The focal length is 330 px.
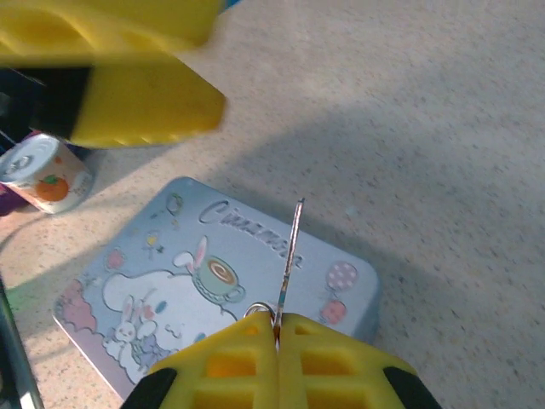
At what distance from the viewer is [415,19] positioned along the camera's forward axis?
429 millimetres

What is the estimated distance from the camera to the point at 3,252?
1.248 ft

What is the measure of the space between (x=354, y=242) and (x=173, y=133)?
180 millimetres

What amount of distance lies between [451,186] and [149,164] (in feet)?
1.069

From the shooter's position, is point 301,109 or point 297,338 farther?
point 301,109

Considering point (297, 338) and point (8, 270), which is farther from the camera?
point (8, 270)

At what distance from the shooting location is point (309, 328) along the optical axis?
8.0 centimetres

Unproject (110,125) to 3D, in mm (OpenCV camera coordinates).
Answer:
(-62, -31, 125)

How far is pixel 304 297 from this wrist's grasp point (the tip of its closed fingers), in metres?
0.083

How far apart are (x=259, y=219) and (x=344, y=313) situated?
7.9cm

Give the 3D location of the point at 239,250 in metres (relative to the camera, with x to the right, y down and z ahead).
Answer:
(-0.021, 0.026, 0.202)

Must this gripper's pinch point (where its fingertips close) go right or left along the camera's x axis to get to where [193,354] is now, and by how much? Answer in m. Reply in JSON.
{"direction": "left", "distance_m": 0.018}

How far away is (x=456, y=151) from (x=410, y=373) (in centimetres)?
28.1

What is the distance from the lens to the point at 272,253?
0.195m

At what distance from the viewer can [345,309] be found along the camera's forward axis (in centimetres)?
16.5

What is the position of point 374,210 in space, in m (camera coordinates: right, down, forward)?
(0.085, 0.002, 0.281)

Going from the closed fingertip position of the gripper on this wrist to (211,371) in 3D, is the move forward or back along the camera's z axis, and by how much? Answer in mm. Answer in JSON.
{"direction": "back", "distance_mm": 23}

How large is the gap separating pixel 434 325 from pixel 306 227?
0.400 ft

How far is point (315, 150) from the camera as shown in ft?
1.118

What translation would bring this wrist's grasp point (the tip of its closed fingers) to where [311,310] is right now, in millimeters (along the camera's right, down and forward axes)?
(18, 18, 76)

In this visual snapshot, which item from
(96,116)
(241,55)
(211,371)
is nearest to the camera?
(211,371)

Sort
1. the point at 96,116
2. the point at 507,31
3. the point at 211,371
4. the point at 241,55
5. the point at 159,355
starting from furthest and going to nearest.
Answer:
the point at 241,55 > the point at 507,31 > the point at 159,355 > the point at 96,116 > the point at 211,371

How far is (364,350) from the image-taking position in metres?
0.069

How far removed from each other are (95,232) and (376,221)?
292 mm

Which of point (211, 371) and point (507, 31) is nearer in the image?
point (211, 371)

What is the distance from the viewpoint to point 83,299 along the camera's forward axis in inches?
8.32

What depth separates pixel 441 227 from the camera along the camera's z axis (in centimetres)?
25.6
